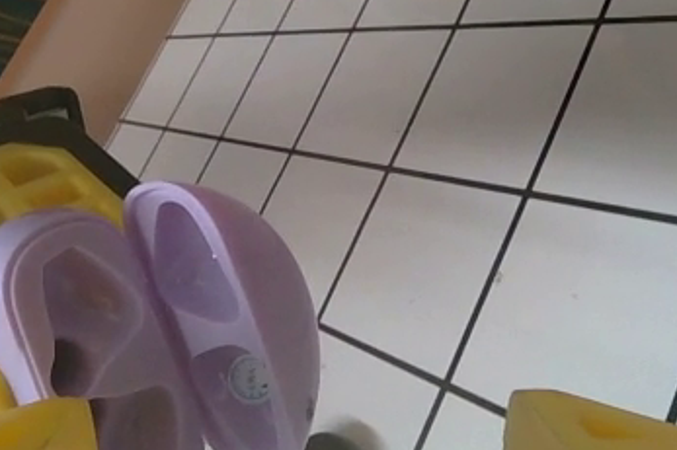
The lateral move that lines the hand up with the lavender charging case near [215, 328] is 1.2 cm left.
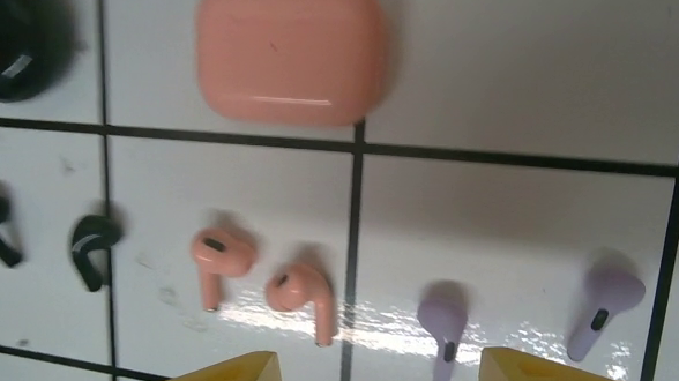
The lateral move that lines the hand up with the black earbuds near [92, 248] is 10.8 cm left.
